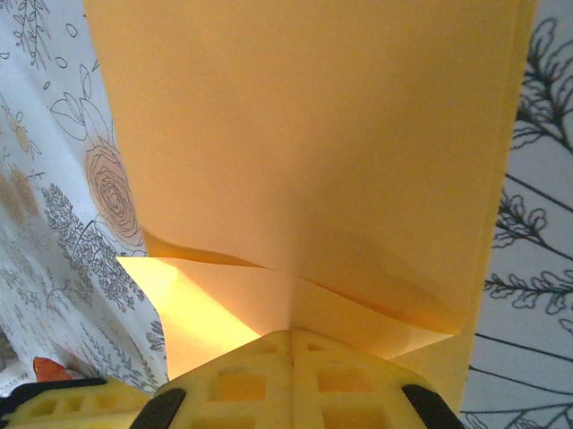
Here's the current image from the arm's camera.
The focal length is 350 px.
| camera range to the sheet at [304, 134] | 0.069m |
| closer to viewer the point at [230, 148] vs the point at [56, 96] | The point at [230, 148] |
| 3D dist the point at [230, 148] to the sheet at [304, 134] | 0.022m |
| camera-to-point at [9, 239] distance | 0.259m |
| true distance the point at [9, 239] to the point at [494, 360] | 0.316m |
